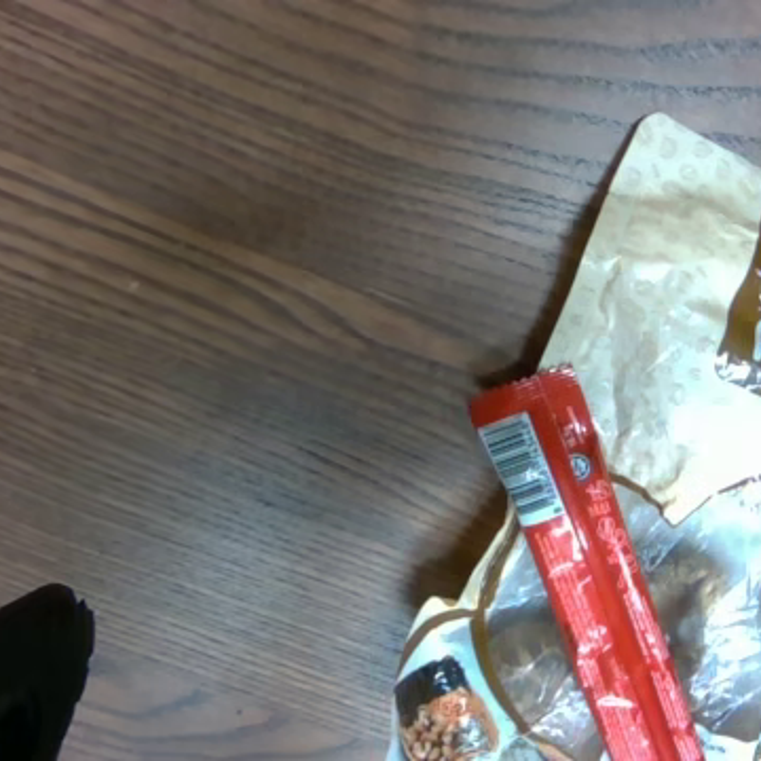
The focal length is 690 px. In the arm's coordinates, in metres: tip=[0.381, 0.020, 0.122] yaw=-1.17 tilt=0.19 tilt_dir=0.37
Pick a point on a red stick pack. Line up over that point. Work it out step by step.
Red stick pack: at (529, 415)
Spot straight below the gripper: (435, 384)
Offset right in the image ≈ 0.028 m
Offset up in the image ≈ -0.004 m
Image right, in the arm's axes = (cos(yaw), sin(yaw)) = (cos(-1.17), sin(-1.17)) = (0.390, -0.921)
Image up, in the arm's axes = (-sin(yaw), cos(yaw)) = (0.921, 0.390)
Move = offset right × image right + offset up × image up = 0.028 × (0.390, -0.921) + (-0.004) × (0.921, 0.390) = (0.007, -0.027) m
Goal = tip + move = (0.381, 0.020) + (0.007, -0.027) = (0.388, -0.007) m
Distance to move = √(0.007² + (-0.027)²) = 0.028 m
Lined up already (within 0.02 m)? 0.028 ≥ 0.02, so no
